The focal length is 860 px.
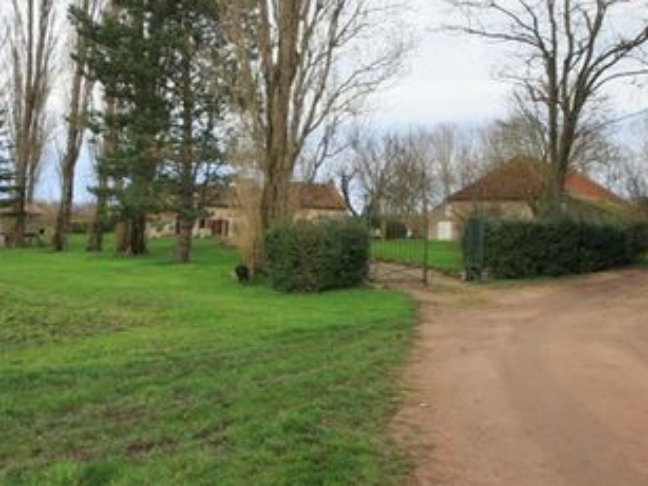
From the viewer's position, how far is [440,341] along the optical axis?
1196cm

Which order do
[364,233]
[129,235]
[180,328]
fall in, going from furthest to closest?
1. [129,235]
2. [364,233]
3. [180,328]

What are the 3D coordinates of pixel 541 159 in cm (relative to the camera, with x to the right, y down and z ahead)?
(982, -383, 3997)

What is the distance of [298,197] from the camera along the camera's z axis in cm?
2579

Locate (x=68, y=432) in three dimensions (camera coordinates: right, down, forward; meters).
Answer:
(-1.94, 1.42, 6.45)

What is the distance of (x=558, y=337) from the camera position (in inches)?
476

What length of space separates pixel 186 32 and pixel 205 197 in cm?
600

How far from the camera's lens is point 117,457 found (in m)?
5.66

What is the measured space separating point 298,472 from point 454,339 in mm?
7099

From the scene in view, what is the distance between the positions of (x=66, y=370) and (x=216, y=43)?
17.6 meters

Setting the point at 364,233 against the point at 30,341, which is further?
the point at 364,233

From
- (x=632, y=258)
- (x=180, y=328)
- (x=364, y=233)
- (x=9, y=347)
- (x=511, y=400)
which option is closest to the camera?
(x=511, y=400)

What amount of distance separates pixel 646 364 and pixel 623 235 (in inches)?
709

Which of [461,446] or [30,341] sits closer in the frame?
[461,446]

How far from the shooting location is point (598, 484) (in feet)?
17.8

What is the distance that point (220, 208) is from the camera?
30261 mm

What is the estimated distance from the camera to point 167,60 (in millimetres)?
30952

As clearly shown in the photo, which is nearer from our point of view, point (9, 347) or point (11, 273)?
point (9, 347)

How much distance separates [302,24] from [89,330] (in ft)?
39.3

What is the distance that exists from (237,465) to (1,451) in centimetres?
170

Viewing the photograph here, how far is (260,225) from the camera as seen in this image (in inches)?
891

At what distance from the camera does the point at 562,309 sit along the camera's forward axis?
616 inches

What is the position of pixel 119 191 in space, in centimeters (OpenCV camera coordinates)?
(-747, -189, 3087)
